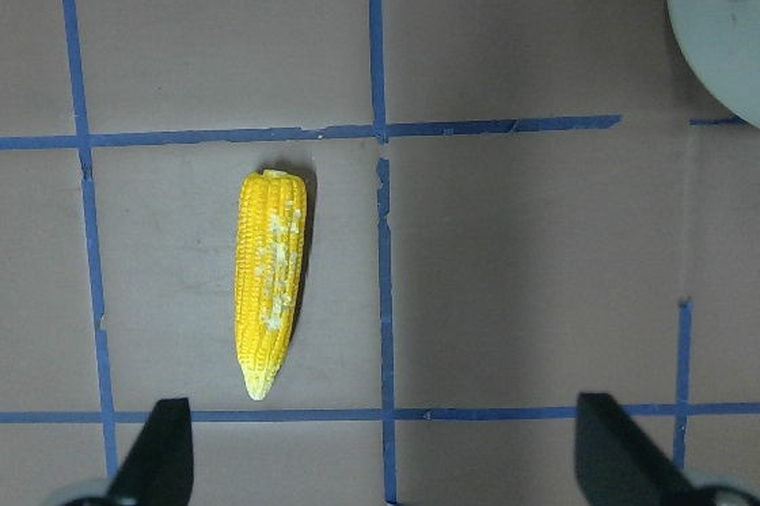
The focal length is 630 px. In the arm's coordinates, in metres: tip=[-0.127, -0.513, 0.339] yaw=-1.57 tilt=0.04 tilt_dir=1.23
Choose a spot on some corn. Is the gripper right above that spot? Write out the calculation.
Corn: at (273, 204)
Where the gripper would land: (365, 215)
Error right in the image ≈ -0.068 m
Error up in the image ≈ 0.016 m
Image right, in the arm's axes = (cos(yaw), sin(yaw)) = (cos(-1.57), sin(-1.57)) = (0.001, -1.000)
Image up, in the arm's axes = (-sin(yaw), cos(yaw)) = (1.000, 0.001)
Move = error right * image right + error up * image up = -0.068 * (0.001, -1.000) + 0.016 * (1.000, 0.001) = (0.016, 0.068) m
Target = tip + move = (-0.127, -0.513) + (0.016, 0.068) = (-0.111, -0.445) m
Distance to move = sqrt(0.016^2 + 0.068^2) = 0.070 m
Lined up (within 0.02 m)? 0.070 >= 0.02, so no
